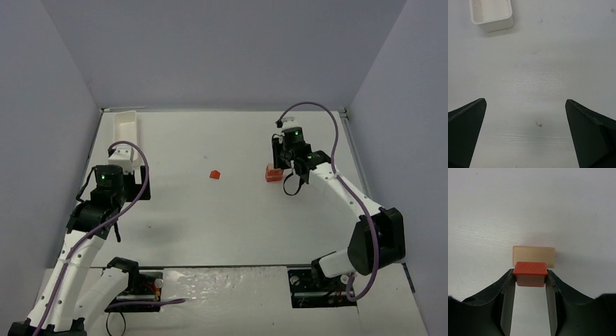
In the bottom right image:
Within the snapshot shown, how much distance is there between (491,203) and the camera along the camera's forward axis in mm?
288

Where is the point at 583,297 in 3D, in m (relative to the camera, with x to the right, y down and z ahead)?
(0.027, 0.024, 0.075)

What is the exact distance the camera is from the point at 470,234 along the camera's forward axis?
288 millimetres

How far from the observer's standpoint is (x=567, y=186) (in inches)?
11.54

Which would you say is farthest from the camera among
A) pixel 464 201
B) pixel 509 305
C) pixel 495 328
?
pixel 464 201

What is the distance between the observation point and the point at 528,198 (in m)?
0.291

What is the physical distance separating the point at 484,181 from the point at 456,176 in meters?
0.058

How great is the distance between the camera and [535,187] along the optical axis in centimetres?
29.1

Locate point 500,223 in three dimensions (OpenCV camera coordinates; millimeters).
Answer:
(-63, -57, 289)

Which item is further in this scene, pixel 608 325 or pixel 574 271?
pixel 574 271

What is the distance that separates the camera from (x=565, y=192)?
0.293m

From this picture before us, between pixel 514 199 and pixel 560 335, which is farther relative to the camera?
pixel 514 199

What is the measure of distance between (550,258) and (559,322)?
13.5 centimetres

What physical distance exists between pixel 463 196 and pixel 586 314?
31.4cm

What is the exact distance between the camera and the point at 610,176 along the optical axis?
29.6 cm

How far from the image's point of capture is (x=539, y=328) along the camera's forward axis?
0.967 ft

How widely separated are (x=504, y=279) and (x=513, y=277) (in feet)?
0.053

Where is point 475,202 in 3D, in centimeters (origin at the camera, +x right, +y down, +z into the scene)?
(-11.3, -9.8, 28.7)

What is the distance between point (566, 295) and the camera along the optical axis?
79mm

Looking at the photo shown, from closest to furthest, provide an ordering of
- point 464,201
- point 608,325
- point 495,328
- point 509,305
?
point 608,325, point 495,328, point 509,305, point 464,201

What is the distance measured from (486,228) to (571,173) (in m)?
0.205

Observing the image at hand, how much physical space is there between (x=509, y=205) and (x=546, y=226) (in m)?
0.085

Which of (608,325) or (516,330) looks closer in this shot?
(608,325)
